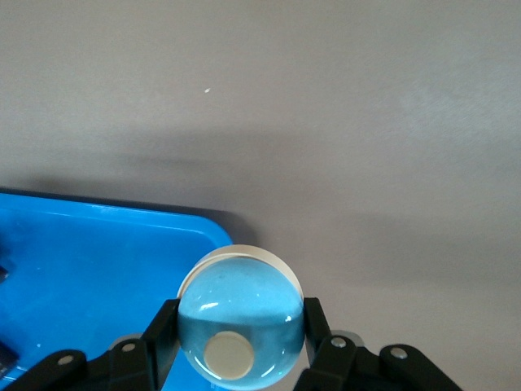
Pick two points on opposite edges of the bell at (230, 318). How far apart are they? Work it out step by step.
Physical size ≈ 5.3 cm
Edges: (178, 318), (304, 318)
Size in pixels = 304 - 178 = 126 px
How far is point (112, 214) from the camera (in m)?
0.273
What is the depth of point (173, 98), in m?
0.277
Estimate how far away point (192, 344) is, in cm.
12.6
